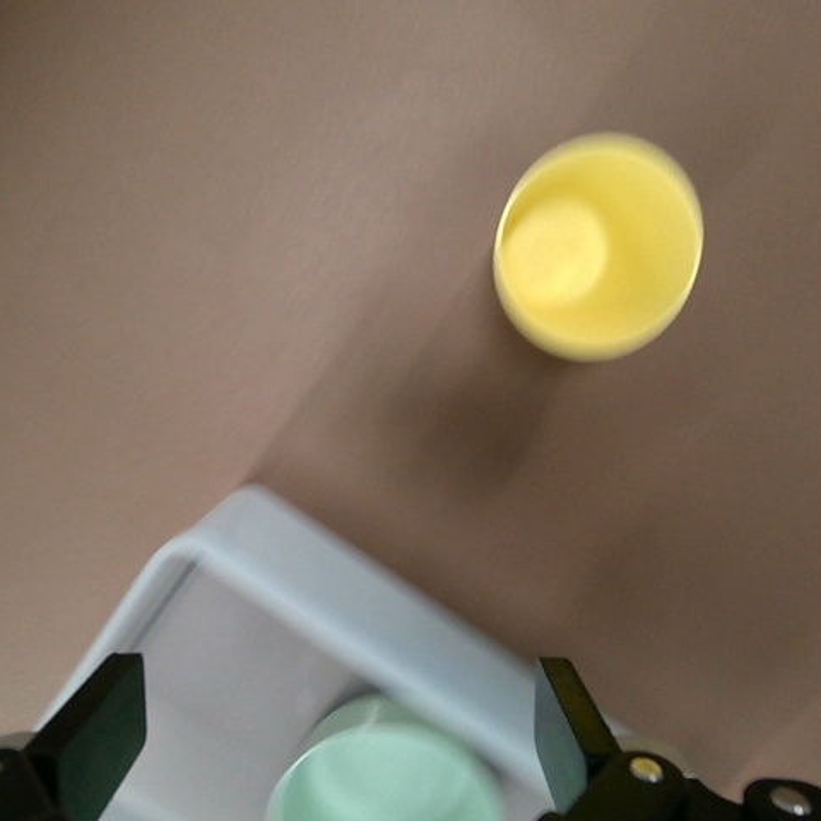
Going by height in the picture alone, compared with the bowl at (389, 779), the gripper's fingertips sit higher.
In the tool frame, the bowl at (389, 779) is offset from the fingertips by 12 mm right, 177 mm down and 220 mm forward.
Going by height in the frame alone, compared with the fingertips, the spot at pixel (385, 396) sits higher.
